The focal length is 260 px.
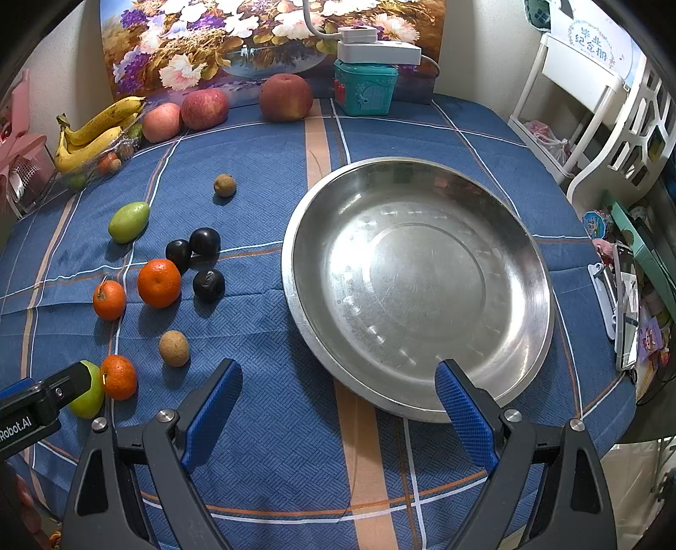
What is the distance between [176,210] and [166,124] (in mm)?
195

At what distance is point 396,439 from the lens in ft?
0.503

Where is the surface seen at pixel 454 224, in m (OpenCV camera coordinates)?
(0.118, -0.066, 0.236)

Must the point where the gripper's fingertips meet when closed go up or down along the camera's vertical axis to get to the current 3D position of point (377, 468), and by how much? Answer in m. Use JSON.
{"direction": "down", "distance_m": 0.084}

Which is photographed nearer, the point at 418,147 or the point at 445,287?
the point at 445,287

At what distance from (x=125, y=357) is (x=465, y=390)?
233 millimetres

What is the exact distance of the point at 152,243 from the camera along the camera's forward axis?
21.2 cm

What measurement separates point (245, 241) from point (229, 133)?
0.203 m

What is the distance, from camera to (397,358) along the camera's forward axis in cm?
18.0

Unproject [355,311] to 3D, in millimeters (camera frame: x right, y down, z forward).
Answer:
(14, 16, 195)

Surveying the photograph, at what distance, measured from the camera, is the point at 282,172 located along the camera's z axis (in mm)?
250

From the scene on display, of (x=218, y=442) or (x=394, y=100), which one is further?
(x=394, y=100)

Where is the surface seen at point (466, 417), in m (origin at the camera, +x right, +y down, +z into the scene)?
(0.047, 0.046, 0.077)

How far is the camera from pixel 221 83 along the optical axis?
11.53 inches

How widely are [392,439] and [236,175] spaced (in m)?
0.289

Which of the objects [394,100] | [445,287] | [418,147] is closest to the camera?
[445,287]

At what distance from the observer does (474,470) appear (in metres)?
0.140

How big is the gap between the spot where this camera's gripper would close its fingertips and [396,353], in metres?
0.068

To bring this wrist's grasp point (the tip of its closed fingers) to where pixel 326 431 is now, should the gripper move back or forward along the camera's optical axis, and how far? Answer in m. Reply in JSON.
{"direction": "forward", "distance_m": 0.026}

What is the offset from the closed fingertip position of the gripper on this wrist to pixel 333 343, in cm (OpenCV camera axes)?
(-0.3, -0.1, 4.1)

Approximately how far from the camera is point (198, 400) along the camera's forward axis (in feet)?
0.256

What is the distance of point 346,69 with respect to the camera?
0.257 metres

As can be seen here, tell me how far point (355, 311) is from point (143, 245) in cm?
22.3

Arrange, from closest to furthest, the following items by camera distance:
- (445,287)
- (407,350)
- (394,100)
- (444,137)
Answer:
(407,350) < (445,287) < (444,137) < (394,100)

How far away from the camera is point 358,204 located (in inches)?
9.09

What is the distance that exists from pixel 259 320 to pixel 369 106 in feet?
1.094

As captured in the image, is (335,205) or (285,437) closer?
(285,437)
